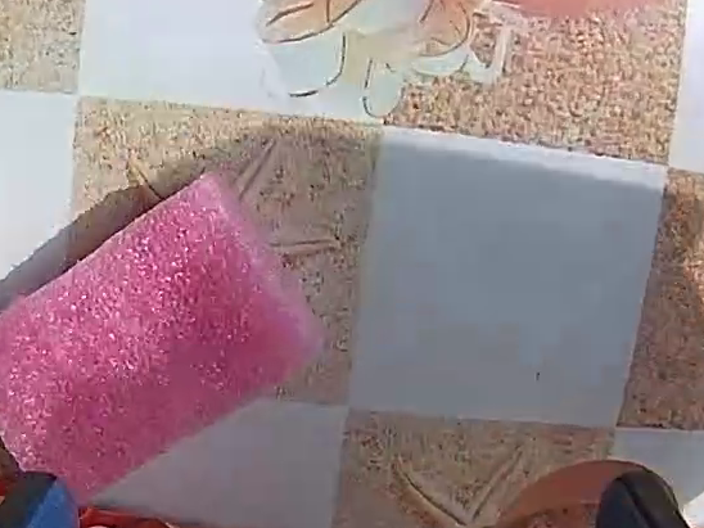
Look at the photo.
**Question:** Looking at the pink foam sponge at (179, 317), how wide is it?
**Answer:** roughly 4.2 cm

**Question:** Estimate the distance from the camera to the pink foam sponge at (179, 317).
**Answer:** roughly 15.3 cm

